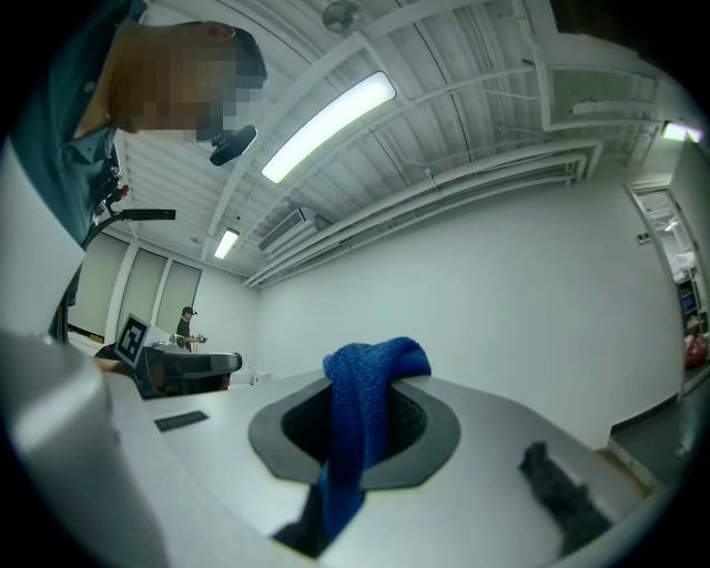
**What's the depth to the surface at (x=303, y=273)? Tell me briefly.**
Maybe 2.69 m.

**What's the depth to the surface at (x=460, y=192)? Tell me briefly.**
Maybe 1.26 m.

**What's the depth to the surface at (x=394, y=305)? Tell me briefly.**
Maybe 1.54 m.

**What's the depth to the surface at (x=482, y=324)? Tell me briefly.**
Maybe 1.04 m.

**What's the depth to the surface at (x=308, y=356)? Tell me briefly.**
Maybe 2.06 m.

